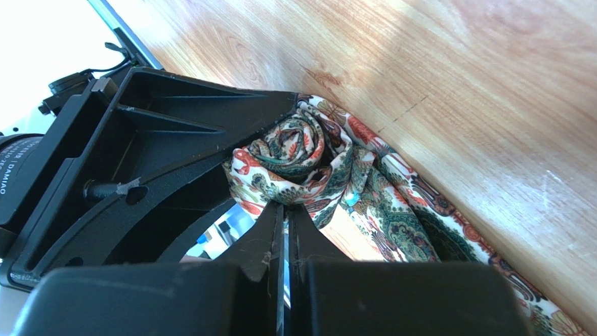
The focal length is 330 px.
* **sensor-to-surface at x=315, y=105 distance (cm):** 15
* **camera range to the surface at x=267, y=70 (cm):** 18
* **camera range to the small roll seen at x=294, y=151 (cm):** 14
* **distance from camera to the surface at x=441, y=236 (cm):** 12
* **the surface at x=212, y=14 camera depth (cm):** 19
